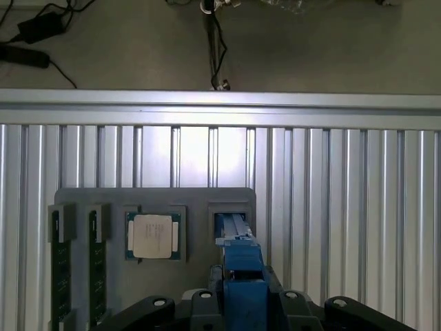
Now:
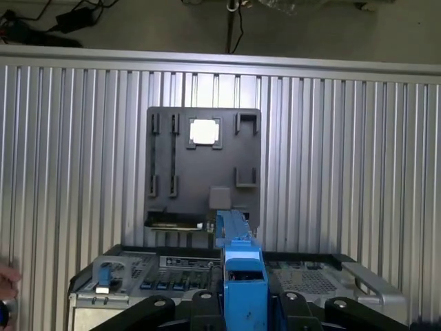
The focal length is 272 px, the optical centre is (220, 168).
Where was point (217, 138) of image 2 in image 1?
[176, 249]
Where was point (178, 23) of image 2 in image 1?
[163, 27]
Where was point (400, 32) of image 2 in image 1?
[430, 29]
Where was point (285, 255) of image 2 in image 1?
out of view
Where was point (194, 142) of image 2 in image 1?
[135, 256]
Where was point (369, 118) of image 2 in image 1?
out of view
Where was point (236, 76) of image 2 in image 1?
[209, 127]
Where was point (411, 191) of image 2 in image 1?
out of view
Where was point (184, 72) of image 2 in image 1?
[120, 125]
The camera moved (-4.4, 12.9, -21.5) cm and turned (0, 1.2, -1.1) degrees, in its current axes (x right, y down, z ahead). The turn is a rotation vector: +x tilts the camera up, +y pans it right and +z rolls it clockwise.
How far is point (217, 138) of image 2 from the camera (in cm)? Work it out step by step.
Match in image 1: (176, 249)
Lens distortion: small
With the camera's turn undone = (176, 249) rotated by (0, -1.2, 1.1) degrees = (169, 248)
Shift in y = 248 - 138 = 110 px
Pixels from centre = 248 - 168 = 80 px
Depth = (focal length * move down - pixels from centre * move ahead) / shift = (272 * 12.9 - 80 * (-21.5)) / 110 = (3508.8 - (-1720)) / 110 = 5228.8 / 110 = 47.5 cm
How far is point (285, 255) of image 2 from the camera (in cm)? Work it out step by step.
Match in image 1: out of view, so can't triangulate
Depth ~ 48.0 cm
